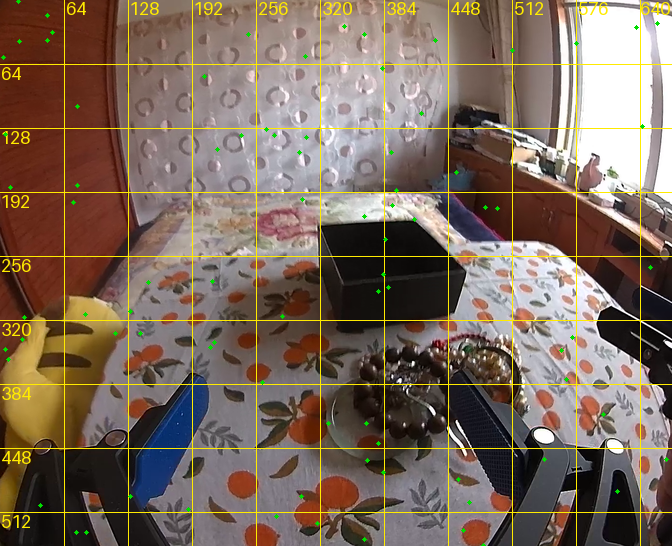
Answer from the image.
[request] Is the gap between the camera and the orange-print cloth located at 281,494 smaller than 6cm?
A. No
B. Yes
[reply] A
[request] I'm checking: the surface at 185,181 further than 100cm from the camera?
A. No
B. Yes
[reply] B
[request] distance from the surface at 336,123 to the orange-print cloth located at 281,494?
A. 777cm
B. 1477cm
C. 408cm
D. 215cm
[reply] D
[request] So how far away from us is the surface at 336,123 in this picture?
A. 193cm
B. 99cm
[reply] A
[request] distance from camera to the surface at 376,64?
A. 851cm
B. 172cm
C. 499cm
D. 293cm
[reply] B
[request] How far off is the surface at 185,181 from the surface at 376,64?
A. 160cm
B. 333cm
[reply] A
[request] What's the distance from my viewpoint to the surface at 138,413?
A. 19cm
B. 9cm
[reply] A
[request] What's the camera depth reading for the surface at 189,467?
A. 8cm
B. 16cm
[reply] B
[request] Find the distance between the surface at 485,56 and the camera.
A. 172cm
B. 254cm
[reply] A
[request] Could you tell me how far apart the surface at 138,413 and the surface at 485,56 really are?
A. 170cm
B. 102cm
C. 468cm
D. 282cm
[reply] D
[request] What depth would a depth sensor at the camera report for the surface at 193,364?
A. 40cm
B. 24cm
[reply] B
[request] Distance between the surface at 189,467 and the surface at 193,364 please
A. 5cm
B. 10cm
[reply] B
